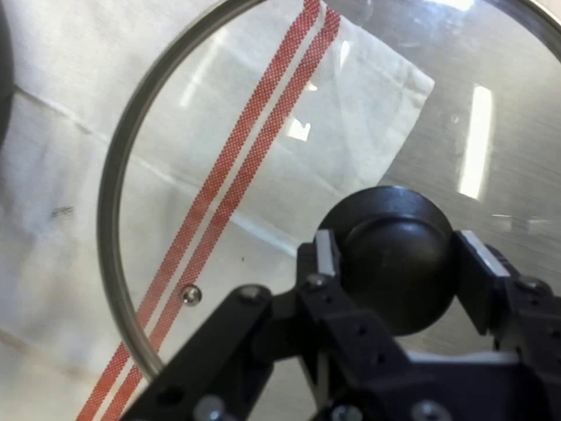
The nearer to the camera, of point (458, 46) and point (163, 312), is point (458, 46).
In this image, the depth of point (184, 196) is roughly 26.9 cm.
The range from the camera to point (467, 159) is 26.0 cm.
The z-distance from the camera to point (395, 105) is 25.2 cm.
